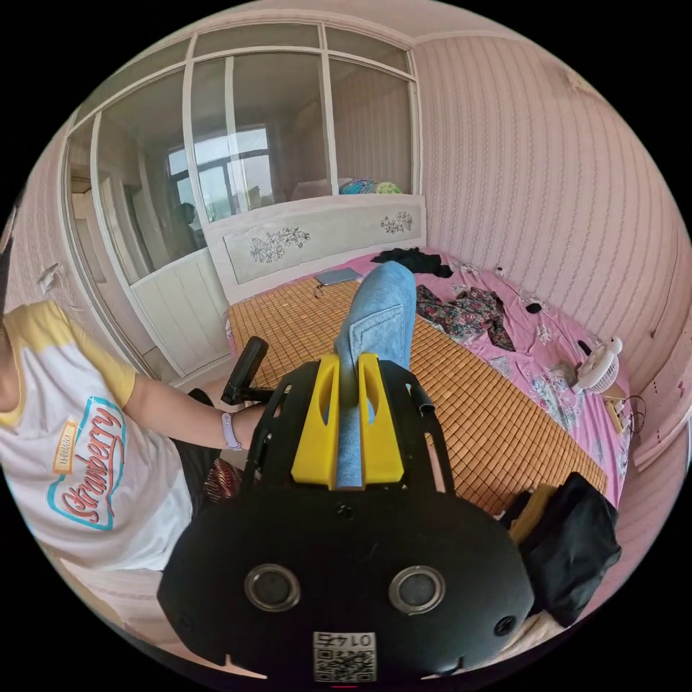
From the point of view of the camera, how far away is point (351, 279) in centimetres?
131.8

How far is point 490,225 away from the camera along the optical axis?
1.25 metres

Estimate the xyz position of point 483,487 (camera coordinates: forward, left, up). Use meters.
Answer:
(0.415, -0.382, -0.376)

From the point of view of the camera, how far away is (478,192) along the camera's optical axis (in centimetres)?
116.2

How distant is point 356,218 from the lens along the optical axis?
4.466 feet

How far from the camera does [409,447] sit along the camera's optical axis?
0.07 metres

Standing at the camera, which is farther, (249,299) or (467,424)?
(249,299)

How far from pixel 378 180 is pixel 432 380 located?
1.82 meters

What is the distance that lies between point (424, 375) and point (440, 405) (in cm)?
13.4

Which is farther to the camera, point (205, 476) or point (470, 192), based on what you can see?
point (470, 192)

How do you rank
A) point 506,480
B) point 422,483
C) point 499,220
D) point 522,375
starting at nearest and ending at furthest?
1. point 422,483
2. point 506,480
3. point 522,375
4. point 499,220

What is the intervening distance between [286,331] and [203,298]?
0.86m

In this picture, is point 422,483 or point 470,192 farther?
point 470,192

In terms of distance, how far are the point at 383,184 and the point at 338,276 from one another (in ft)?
3.48

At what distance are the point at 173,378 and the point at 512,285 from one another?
3.03 m

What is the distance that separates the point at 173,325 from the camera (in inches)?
46.94

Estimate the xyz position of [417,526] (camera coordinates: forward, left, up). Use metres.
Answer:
(0.039, -0.018, -0.045)

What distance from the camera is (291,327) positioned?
3.201 feet

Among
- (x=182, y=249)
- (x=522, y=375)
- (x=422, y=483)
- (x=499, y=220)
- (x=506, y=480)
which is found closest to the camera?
(x=422, y=483)

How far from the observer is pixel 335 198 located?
3.958 feet

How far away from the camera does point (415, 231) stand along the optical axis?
171.2cm

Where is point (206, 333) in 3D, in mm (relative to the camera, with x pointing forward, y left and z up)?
(1396, 1128, 158)

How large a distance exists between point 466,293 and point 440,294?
17.5 cm
